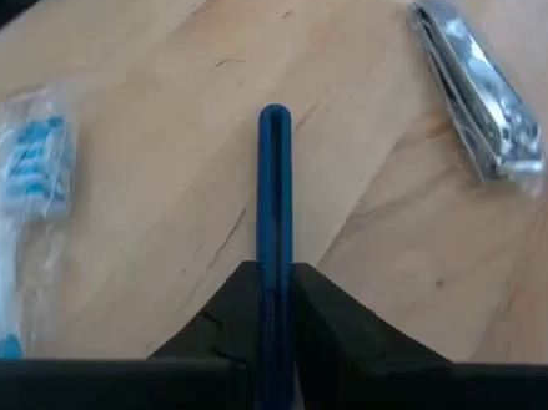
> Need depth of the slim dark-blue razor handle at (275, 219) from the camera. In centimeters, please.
11
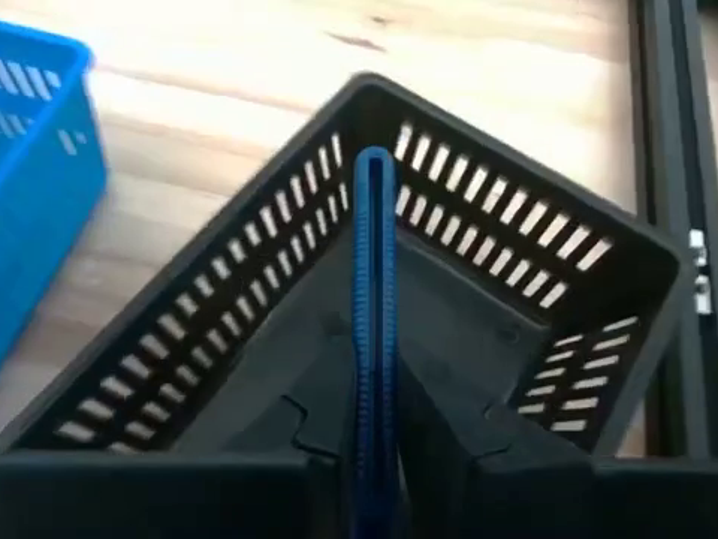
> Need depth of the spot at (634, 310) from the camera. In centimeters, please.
14
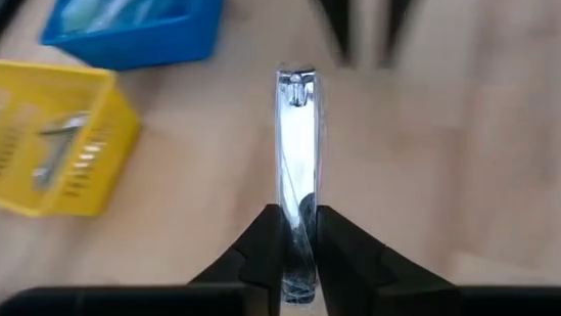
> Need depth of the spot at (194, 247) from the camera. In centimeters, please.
23
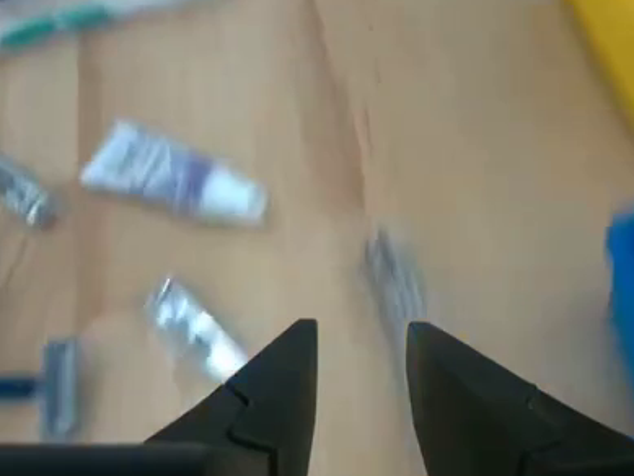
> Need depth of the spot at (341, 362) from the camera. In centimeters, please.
21
